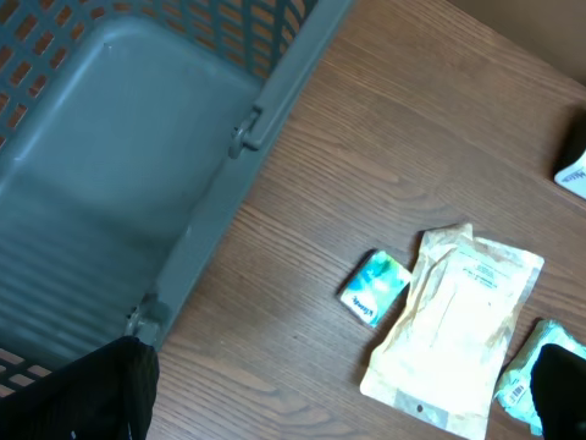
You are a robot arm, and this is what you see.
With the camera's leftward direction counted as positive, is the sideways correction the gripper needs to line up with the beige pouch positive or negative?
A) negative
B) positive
A) negative
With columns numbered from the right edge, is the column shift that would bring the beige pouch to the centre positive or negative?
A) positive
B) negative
A) positive
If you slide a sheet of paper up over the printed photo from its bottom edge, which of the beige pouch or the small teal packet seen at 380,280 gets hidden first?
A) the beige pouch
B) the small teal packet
A) the beige pouch
